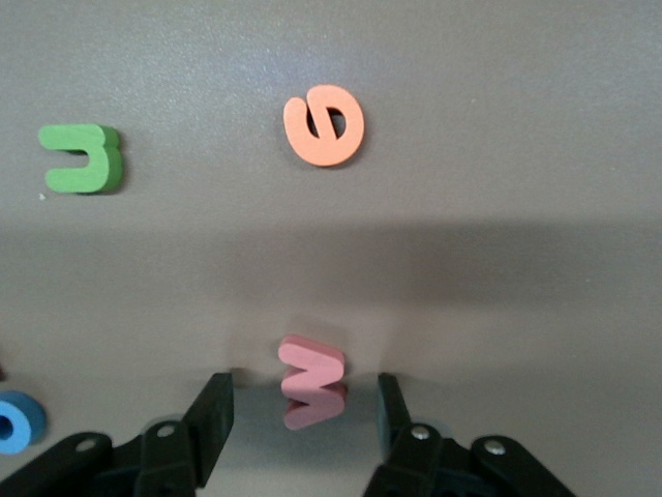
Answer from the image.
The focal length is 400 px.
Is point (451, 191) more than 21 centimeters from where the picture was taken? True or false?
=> False.
